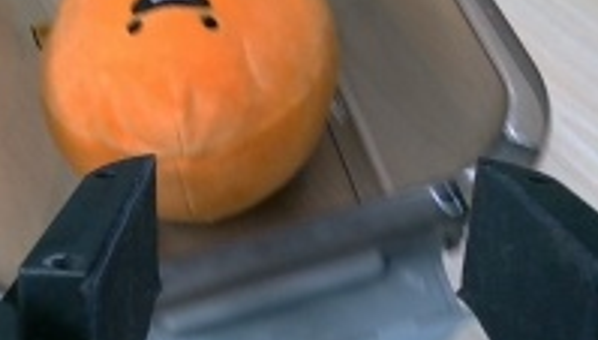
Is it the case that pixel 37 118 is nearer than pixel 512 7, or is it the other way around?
pixel 37 118

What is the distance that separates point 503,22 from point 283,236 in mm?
86

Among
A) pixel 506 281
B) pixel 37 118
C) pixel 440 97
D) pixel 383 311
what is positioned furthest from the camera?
pixel 37 118

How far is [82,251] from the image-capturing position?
73 millimetres

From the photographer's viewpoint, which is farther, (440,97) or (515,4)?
(515,4)

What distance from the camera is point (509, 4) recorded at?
1.203 ft

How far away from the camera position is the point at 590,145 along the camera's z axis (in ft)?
1.029

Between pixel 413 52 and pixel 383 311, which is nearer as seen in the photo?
pixel 383 311

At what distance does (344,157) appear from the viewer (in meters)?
0.314

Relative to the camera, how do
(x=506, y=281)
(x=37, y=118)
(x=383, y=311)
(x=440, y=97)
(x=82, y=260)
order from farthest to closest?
(x=37, y=118), (x=440, y=97), (x=383, y=311), (x=506, y=281), (x=82, y=260)

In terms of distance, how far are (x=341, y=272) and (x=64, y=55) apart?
137 millimetres

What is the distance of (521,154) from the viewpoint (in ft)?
0.525

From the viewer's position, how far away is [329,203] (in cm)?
30.5

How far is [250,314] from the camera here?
15.9 centimetres

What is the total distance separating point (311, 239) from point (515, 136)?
0.181 ft

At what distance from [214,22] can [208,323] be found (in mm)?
110

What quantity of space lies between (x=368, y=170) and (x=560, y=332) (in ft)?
0.754

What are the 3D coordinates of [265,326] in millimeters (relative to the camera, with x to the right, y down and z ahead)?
(-8, 38, 160)

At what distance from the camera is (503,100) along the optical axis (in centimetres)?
16.8

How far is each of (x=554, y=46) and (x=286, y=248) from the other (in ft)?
0.824

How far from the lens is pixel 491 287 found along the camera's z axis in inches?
3.84

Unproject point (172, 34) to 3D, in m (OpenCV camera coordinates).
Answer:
(-0.043, -0.046, 0.218)

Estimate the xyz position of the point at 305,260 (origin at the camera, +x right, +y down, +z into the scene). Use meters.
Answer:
(0.001, 0.021, 0.153)
